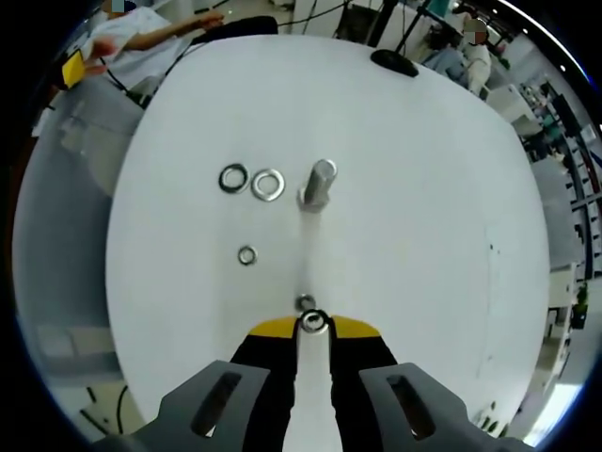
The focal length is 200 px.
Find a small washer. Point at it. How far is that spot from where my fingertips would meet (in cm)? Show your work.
Where the fingertips would meet: at (312, 321), depth: about 12.5 cm
Small washer: at (266, 173), depth: about 20.5 cm
Forward = object depth - fingertip depth = 20.5 - 12.5 = 8.0 cm
Right of the fingertips: about -4.7 cm
Down from the fingertips: about -12.2 cm
Straight-line distance = sqrt(forward^2 + right^2 + down^2) = sqrt(8.0^2 + (-4.7)^2 + (-12.2)^2) = 15.3 cm
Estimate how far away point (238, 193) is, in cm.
19.7
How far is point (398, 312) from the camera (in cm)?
19.4
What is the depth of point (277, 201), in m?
0.20
